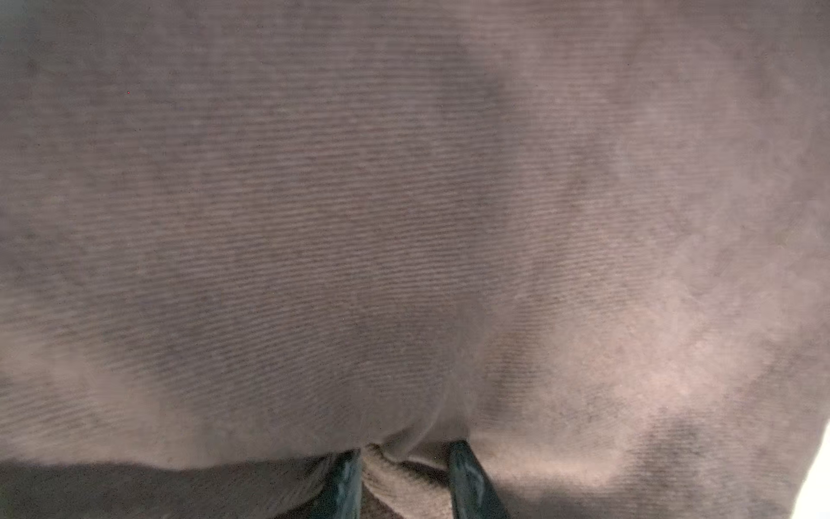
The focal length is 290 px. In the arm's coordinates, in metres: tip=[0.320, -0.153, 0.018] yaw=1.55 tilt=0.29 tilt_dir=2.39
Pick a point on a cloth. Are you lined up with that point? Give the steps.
Cloth: pixel (404, 202)
Going straight down, the gripper lands at: (401, 449)
Offset right in the image ≈ -0.003 m
Offset up in the image ≈ 0.073 m
Image right, in the arm's axes = (cos(yaw), sin(yaw)) = (cos(1.55), sin(1.55)) = (0.021, 1.000)
Image up, in the arm's axes = (-sin(yaw), cos(yaw)) = (-1.000, 0.021)
Move = offset right × image right + offset up × image up = -0.003 × (0.021, 1.000) + 0.073 × (-1.000, 0.021) = (-0.073, -0.001) m
New position = tip + move = (0.320, -0.153) + (-0.073, -0.001) = (0.247, -0.154) m
Length of the move = √((-0.073)² + (-0.001)²) = 0.073 m
Lined up (within 0.02 m)? 0.073 ≥ 0.02, so no
